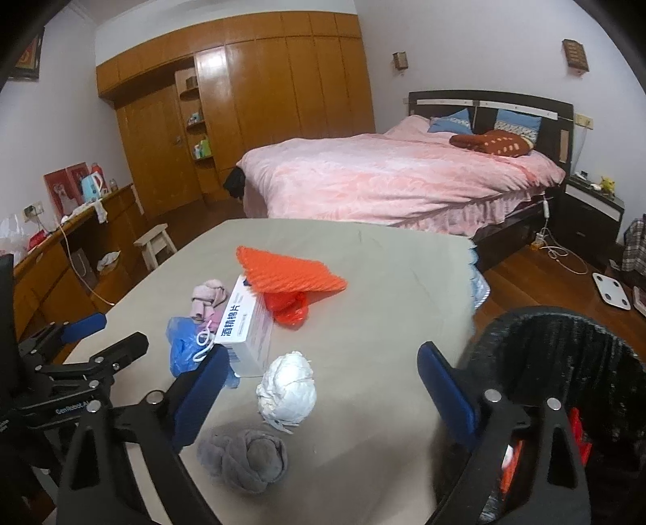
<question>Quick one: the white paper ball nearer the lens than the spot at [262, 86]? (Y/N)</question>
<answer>Y</answer>
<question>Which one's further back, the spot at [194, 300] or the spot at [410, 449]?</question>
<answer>Looks like the spot at [194, 300].</answer>
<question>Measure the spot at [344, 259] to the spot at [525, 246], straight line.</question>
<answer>Just about 1.45 metres.</answer>
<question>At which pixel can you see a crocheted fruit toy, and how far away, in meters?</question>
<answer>No crocheted fruit toy in view, so I can't say.</answer>
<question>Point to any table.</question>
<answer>[384, 267]</answer>
